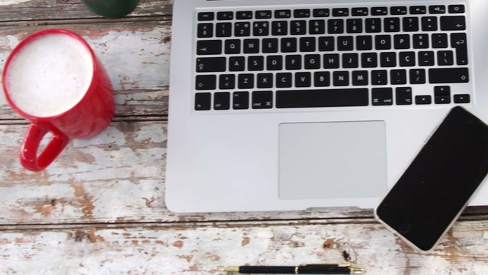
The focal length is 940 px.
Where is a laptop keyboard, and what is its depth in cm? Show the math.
Location: (331, 57)
Opposite edges: (195, 62), (467, 53)
Size in the image = sqrt((467 - 195)^2 + (62 - 53)^2) = 272 px
Physical size: about 27.4 cm
Depth = focal length * physical size / size in the image = 940 * 27.4 / 272 = 94.7 cm
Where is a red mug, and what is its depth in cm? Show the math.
Location: (53, 82)
Opposite edges: (55, 30), (57, 156)
Size in the image = sqrt((57 - 55)^2 + (156 - 30)^2) = 126 px
Physical size: about 11.9 cm
Depth = focal length * physical size / size in the image = 940 * 11.9 / 126 = 88.8 cm
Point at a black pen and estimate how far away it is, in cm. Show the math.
Location: (299, 269)
Opposite edges: (223, 269), (362, 269)
Size in the image = 362 - 223 = 139 px
Physical size: about 13.7 cm
Depth = focal length * physical size / size in the image = 940 * 13.7 / 139 = 92.6 cm
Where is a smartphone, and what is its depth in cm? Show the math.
Location: (441, 179)
Opposite edges: (399, 234), (482, 122)
Size in the image = sqrt((482 - 399)^2 + (234 - 122)^2) = 139 px
Physical size: about 13.7 cm
Depth = focal length * physical size / size in the image = 940 * 13.7 / 139 = 92.6 cm
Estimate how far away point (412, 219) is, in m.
0.91
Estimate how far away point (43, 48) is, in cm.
89.1
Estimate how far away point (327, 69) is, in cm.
94.3
